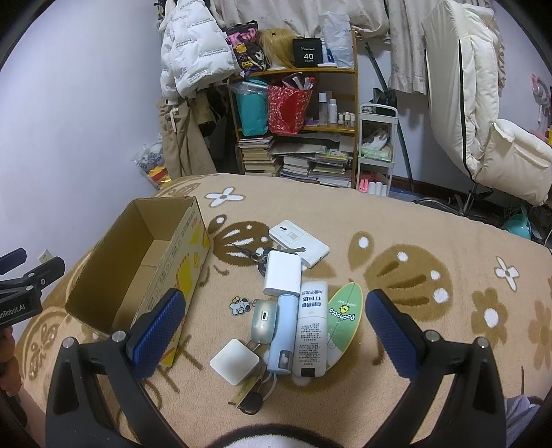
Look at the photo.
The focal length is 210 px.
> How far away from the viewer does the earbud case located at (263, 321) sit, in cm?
approximately 22.8 cm
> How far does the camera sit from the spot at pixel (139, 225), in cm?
approximately 35.0 cm
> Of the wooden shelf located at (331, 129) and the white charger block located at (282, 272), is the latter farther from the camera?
no
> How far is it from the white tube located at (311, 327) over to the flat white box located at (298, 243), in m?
approximately 0.151 m
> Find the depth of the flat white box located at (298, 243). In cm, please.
approximately 35.7 cm
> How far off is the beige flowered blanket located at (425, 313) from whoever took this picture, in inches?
approximately 9.2 in
